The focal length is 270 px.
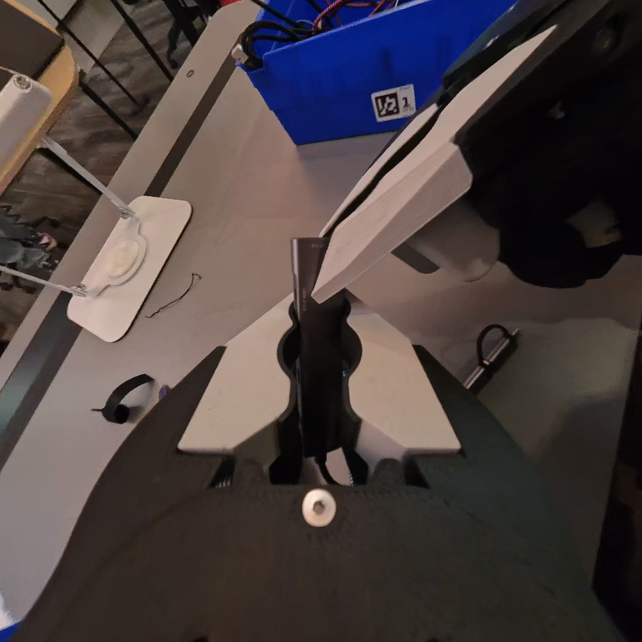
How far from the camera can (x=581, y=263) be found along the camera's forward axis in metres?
0.120

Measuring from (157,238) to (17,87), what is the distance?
0.591ft

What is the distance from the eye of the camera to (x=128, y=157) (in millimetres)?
531

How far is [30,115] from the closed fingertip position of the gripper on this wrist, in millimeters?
346

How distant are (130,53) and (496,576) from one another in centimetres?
479.5

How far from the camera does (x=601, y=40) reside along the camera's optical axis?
0.064 m

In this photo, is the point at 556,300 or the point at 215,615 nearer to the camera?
the point at 215,615

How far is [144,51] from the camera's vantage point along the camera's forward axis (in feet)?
9.431

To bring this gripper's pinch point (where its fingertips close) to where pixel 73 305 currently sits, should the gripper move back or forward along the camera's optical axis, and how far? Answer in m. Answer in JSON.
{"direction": "forward", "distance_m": 0.269}

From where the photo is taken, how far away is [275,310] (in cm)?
11.5

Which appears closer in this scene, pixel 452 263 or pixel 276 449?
pixel 276 449

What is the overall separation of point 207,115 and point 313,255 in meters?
0.530

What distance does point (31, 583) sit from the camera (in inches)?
11.19

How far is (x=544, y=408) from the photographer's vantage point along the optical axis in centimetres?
17.5

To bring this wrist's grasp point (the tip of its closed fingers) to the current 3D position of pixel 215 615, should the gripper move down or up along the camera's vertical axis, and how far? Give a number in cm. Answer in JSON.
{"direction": "down", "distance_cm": 5.7}

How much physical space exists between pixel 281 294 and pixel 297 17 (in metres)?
0.339

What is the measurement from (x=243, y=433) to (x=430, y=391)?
0.052m

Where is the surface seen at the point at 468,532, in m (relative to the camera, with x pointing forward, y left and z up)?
(0.046, -0.025, -0.036)

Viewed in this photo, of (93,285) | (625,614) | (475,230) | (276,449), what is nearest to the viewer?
(276,449)

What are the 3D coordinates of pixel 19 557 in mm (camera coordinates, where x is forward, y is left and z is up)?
(301, 337, -265)

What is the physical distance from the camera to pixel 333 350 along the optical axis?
117mm

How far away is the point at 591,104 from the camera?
0.259ft

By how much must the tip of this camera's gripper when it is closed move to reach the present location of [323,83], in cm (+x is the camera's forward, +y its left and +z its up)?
(11.2, -0.2, 21.7)

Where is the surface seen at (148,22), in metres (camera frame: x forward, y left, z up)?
(3.110, 1.986, 3.449)

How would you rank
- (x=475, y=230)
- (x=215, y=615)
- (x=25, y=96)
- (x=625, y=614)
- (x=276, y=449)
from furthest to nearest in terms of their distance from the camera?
1. (x=25, y=96)
2. (x=625, y=614)
3. (x=475, y=230)
4. (x=276, y=449)
5. (x=215, y=615)

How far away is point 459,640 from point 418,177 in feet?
0.322

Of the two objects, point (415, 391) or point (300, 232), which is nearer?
point (415, 391)
